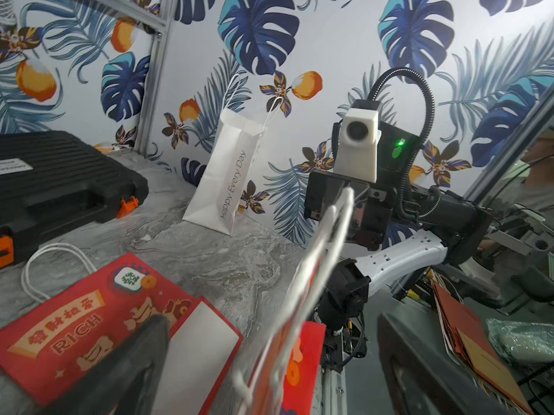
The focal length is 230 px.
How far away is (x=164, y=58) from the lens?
2.446 ft

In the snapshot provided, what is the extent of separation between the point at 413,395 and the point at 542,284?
6.517ft

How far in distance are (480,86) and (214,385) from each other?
83.5 centimetres

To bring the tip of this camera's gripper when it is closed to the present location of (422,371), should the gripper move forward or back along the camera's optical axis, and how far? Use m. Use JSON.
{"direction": "back", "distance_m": 0.026}

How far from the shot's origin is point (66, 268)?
0.39 m

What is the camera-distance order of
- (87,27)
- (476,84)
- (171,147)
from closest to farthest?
(87,27) → (476,84) → (171,147)

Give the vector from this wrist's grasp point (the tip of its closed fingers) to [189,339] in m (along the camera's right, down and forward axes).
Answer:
(-0.142, 0.155, 0.290)

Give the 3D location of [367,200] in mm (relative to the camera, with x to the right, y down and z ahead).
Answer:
(104, -9, 269)

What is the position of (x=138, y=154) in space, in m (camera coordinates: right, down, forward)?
(-0.498, -0.180, 0.820)

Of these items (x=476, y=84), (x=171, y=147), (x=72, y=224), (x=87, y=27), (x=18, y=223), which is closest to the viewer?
(x=18, y=223)

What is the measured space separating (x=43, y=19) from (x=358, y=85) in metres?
0.73

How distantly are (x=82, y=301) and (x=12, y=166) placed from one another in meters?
0.28

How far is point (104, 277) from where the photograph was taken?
0.40 m

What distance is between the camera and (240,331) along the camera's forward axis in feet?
1.46

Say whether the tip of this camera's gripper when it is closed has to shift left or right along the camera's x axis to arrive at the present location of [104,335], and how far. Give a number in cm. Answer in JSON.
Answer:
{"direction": "left", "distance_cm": 24.8}

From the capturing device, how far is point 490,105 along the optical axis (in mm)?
585

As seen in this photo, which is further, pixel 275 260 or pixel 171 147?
pixel 171 147

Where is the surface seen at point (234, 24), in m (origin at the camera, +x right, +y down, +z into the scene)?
(-0.126, -0.509, 0.663)

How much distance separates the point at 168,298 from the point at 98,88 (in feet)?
1.95

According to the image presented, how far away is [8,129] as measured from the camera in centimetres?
48.9

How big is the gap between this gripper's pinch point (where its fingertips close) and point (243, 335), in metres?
0.39

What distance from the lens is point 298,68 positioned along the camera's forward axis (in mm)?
659

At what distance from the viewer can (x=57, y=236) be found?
16.88 inches

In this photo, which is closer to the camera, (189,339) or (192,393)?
(192,393)

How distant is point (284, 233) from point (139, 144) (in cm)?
62.8

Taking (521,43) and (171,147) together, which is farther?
(171,147)

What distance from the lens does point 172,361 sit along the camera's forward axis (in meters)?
0.35
